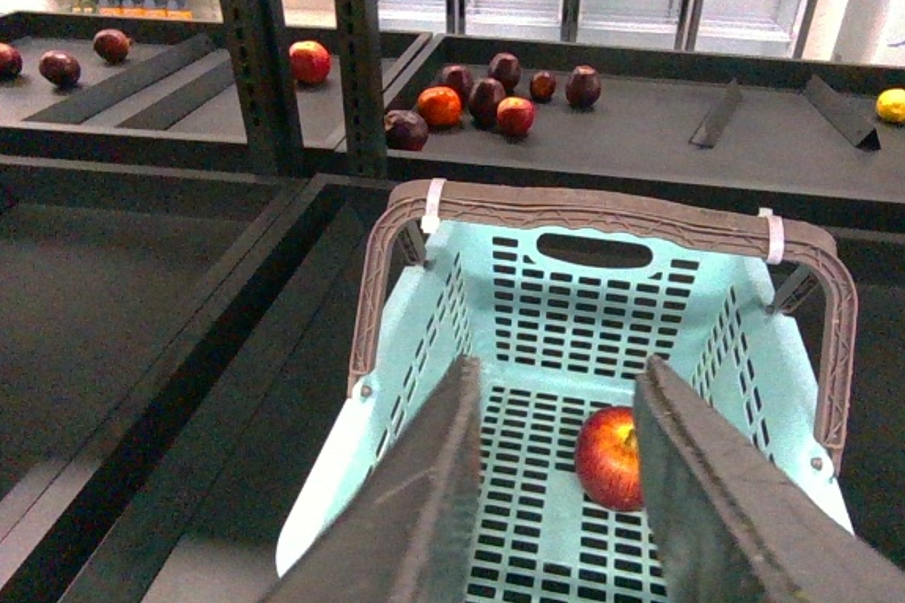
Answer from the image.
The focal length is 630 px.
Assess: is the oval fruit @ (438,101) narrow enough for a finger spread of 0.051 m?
Nope
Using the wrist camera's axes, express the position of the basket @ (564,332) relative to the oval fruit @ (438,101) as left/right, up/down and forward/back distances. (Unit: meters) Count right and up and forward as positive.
[0.18, -0.37, -0.60]
